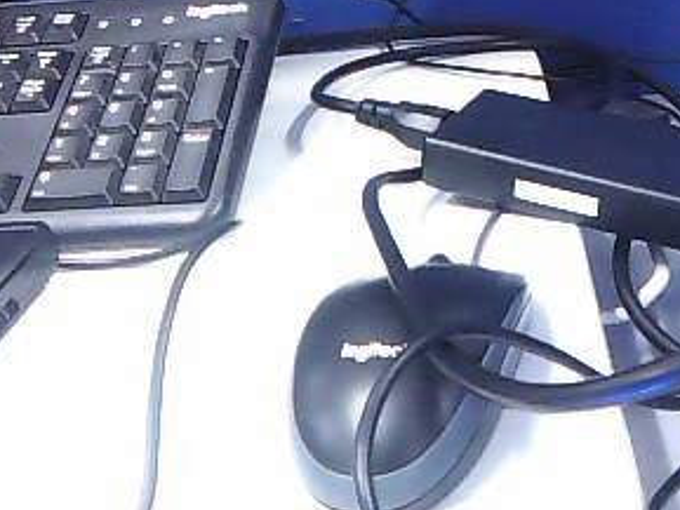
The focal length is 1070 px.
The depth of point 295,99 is 22.0 in.
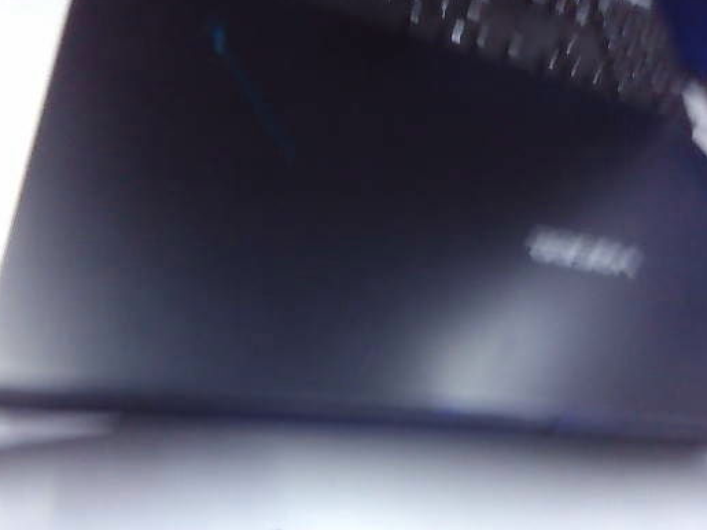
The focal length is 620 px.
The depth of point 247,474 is 5.7 in.
